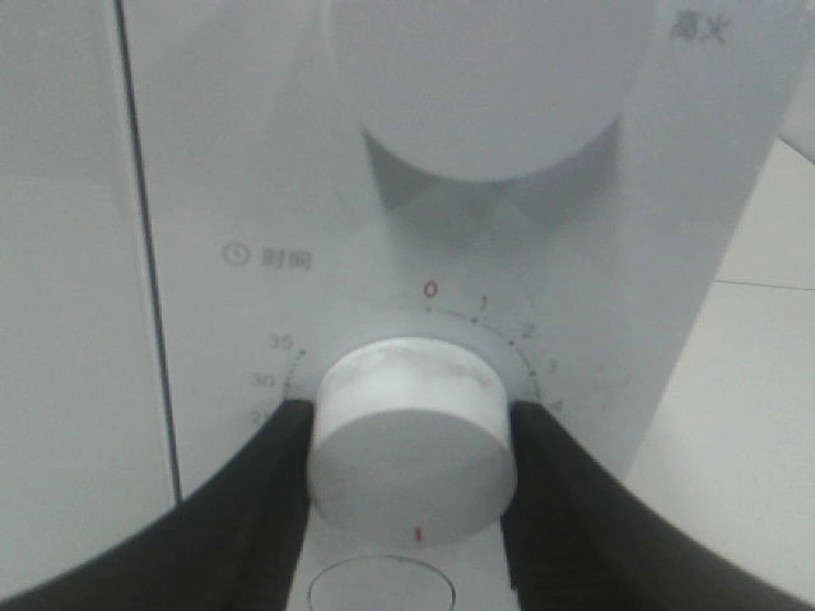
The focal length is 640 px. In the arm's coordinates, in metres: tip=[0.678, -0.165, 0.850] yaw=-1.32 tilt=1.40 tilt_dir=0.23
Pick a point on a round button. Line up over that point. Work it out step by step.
Round button: at (382, 593)
Spot straight below the gripper: (409, 447)
Error right in the image ~ 0.002 m
Error up in the image ~ 0.007 m, ignoring height (the point only appears below the landing spot because of the viewpoint)
Image right, in the arm's axes = (cos(yaw), sin(yaw)) = (cos(-1.32), sin(-1.32)) = (0.248, -0.969)
Image up, in the arm's axes = (-sin(yaw), cos(yaw)) = (0.969, 0.248)
Move = error right * image right + error up * image up = 0.002 * (0.248, -0.969) + 0.007 * (0.969, 0.248) = (0.007, 0.000) m
Target = tip + move = (0.678, -0.165) + (0.007, 0.000) = (0.685, -0.165) m
Length of the move = sqrt(0.007**2 + 0.000**2) = 0.007 m
Lined up already (within 0.02 m)? 0.007 < 0.02, so yes
